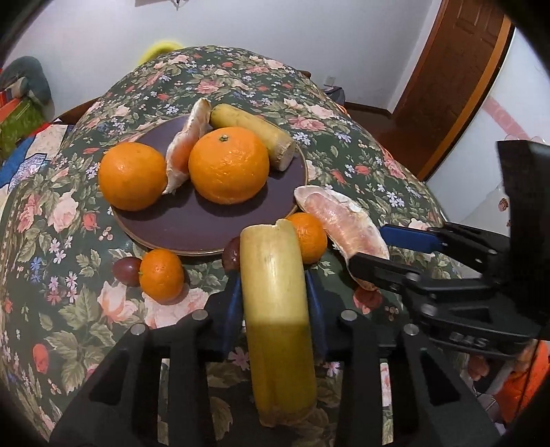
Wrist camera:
Less than 7.9 centimeters from the camera: is that where the dark purple plate at column 179, row 234 is?
Answer:
No
Need depth of the point at column 196, row 132 from the camera. (in centimetres) Number only.
Answer:
17.1
How far into the scene is the point at column 343, row 175, counting from the camera? (in centimetres) Number only.
Answer:
23.9
Calculate the distance from the point at column 400, row 236 to the dark purple plate at column 179, row 234. (in centimetres) Number only.
Answer:
18.2
What distance is there between the pomelo segment at column 187, row 144 and the point at column 157, row 203? (in centimetres) Number only.
Answer:
5.9
Distance between the point at column 437, row 258 and the point at column 343, row 175 please
(in centimetres) Number only.
Answer:
15.9
Please determine how far apart the point at column 390, row 229 and the point at column 196, row 132 are. (in centimetres) Number only.
Answer:
19.3
depth of the pomelo segment at column 187, row 144
(in centimetres) Number only.
Answer:
15.0
